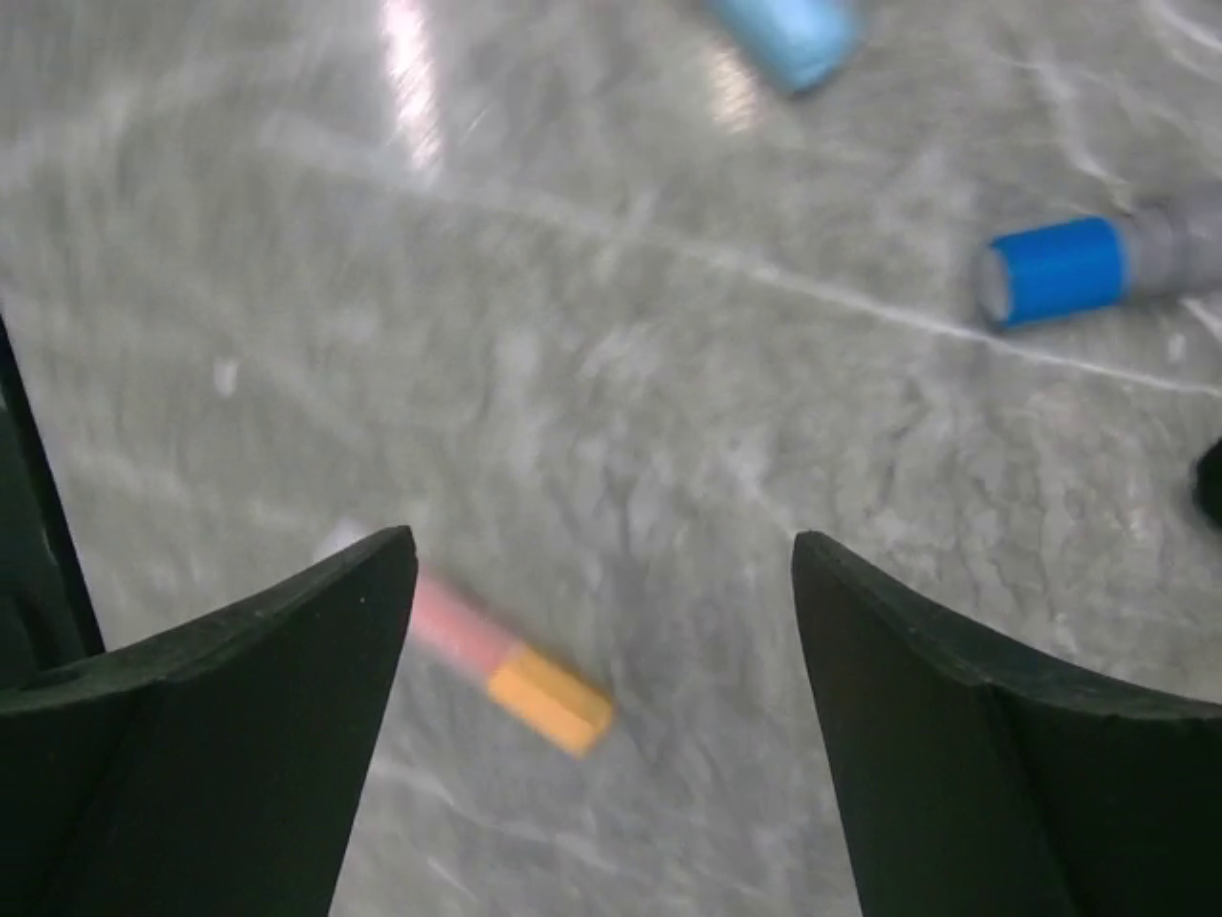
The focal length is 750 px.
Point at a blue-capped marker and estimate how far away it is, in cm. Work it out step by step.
Position in the image: (1079, 266)
Opposite edges: (1093, 217), (1112, 305)
Apparent size = sqrt((1112 - 1093)^2 + (305 - 217)^2) = 90 px
Actual size ≈ 2.6 cm
Depth = focal length * actual size / apparent size = 750 * 2.6 / 90 = 21.7 cm
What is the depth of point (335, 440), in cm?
25.9
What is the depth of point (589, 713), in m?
0.266
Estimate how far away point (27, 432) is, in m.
0.263
